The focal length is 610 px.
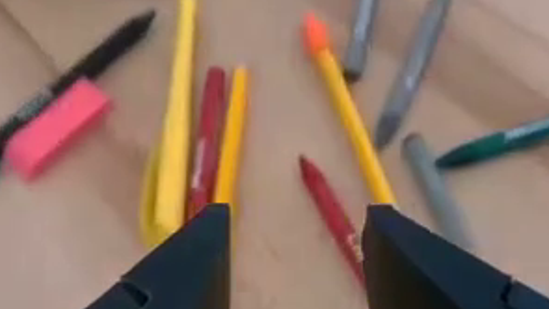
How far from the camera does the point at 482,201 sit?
0.23m

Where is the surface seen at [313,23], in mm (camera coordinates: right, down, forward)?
(17, -58, 268)

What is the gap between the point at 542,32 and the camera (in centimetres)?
26.4

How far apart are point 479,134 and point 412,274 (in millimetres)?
169

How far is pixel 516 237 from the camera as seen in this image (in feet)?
0.71

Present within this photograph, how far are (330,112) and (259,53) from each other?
0.05 m

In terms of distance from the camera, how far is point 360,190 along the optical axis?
23.2 centimetres

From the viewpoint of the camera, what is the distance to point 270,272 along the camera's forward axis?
219 millimetres

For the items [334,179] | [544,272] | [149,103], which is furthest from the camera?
[149,103]

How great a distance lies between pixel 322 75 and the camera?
26.3 centimetres

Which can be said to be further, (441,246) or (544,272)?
(544,272)

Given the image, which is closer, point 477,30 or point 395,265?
point 395,265

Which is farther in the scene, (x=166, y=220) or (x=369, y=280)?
(x=166, y=220)

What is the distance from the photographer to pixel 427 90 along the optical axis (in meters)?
0.25

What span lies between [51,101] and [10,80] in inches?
1.34

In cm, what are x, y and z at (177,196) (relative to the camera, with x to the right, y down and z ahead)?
(-3.7, 1.6, 22.8)

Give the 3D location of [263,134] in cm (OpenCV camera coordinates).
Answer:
(-0.5, -0.8, 25.0)

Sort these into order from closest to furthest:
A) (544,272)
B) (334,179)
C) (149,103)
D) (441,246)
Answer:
1. (441,246)
2. (544,272)
3. (334,179)
4. (149,103)

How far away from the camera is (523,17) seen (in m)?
0.27

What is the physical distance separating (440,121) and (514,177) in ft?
0.12

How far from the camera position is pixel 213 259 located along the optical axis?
8.3cm

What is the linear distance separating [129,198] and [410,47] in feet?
0.45

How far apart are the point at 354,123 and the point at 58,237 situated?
12.4cm
